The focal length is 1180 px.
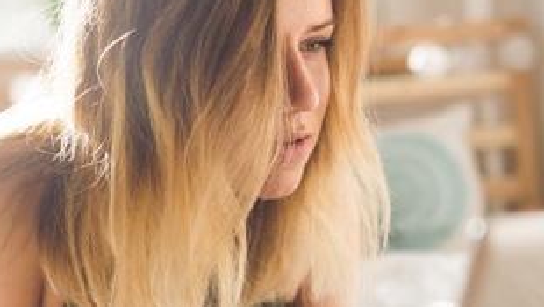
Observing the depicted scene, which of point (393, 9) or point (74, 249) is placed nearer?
point (74, 249)

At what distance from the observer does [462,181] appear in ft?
8.25

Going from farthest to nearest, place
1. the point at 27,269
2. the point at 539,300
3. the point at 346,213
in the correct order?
the point at 346,213 → the point at 27,269 → the point at 539,300

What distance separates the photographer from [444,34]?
110 inches

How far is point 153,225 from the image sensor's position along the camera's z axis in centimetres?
100

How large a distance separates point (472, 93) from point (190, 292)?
194 cm

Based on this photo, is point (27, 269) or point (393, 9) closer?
point (27, 269)

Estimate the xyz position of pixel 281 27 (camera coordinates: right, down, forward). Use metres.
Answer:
(0.01, -0.11, 1.01)

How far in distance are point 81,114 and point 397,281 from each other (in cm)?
107

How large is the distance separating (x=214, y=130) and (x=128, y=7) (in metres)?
0.13

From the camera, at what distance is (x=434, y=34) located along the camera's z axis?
2791mm

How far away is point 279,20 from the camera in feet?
3.32

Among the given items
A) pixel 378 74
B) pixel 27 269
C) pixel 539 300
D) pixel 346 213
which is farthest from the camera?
pixel 378 74

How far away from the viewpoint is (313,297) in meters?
1.27

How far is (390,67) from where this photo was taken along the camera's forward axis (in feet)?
9.72

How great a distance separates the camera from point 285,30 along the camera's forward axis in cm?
102

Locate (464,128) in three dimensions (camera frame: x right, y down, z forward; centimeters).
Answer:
(43, -5, 265)

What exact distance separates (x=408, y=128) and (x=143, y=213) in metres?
1.66

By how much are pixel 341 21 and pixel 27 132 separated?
1.04 feet

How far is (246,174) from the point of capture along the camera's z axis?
103 centimetres

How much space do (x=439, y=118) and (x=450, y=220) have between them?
28cm

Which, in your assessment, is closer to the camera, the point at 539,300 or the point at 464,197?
the point at 539,300

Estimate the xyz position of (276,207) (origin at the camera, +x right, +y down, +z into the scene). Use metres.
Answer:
(0.00, 0.06, 1.23)
